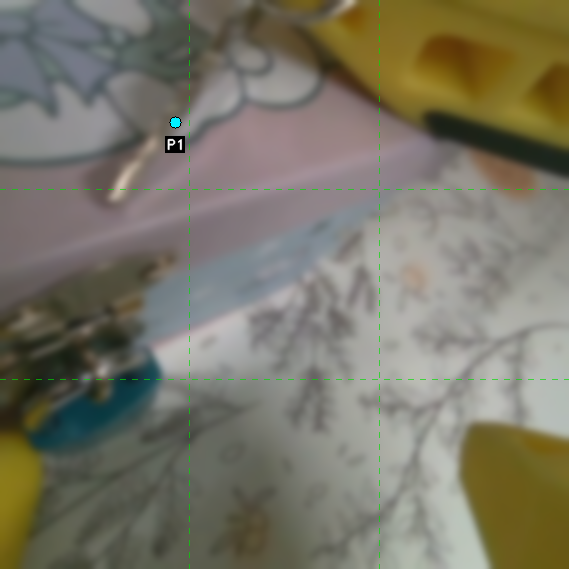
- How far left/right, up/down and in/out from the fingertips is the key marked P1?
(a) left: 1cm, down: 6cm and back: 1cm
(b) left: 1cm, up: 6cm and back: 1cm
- (b)
